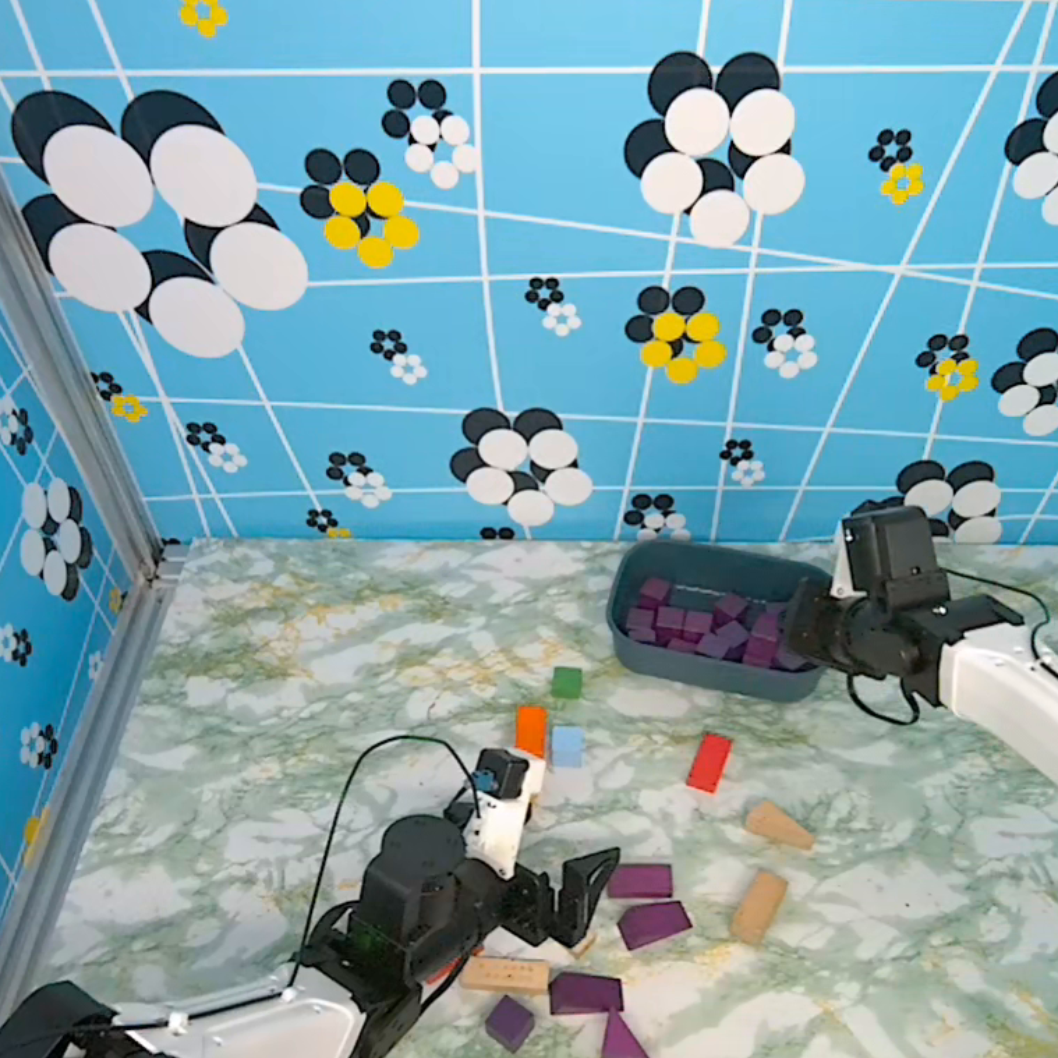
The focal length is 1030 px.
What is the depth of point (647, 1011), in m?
0.886
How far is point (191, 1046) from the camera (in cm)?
50.4
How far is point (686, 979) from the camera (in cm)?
90.6
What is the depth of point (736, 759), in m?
1.051
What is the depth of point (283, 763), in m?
1.048
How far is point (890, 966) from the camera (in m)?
0.912
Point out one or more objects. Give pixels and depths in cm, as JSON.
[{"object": "purple cube", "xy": [510, 1025], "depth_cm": 86.3}, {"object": "red brick", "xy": [711, 752], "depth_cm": 104.9}, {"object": "purple triangle block", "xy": [622, 1047], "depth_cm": 84.5}]
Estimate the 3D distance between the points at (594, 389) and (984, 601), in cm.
53.0
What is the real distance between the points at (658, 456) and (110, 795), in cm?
68.5
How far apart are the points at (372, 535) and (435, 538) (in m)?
0.081
